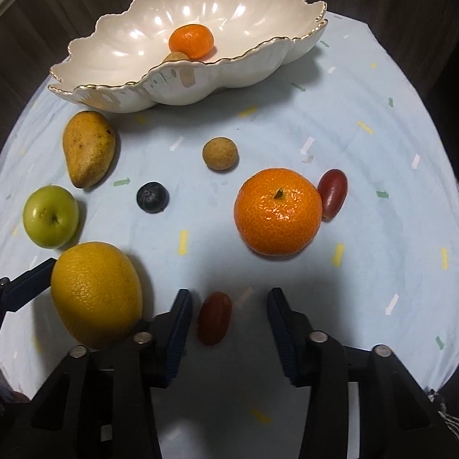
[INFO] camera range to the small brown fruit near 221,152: 13 cm.
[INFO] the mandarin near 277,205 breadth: 4 cm.
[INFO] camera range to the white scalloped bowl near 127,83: 10 cm.
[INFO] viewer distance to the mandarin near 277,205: 10 cm.
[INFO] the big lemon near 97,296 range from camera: 9 cm.
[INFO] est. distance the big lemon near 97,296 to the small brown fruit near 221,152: 11 cm.
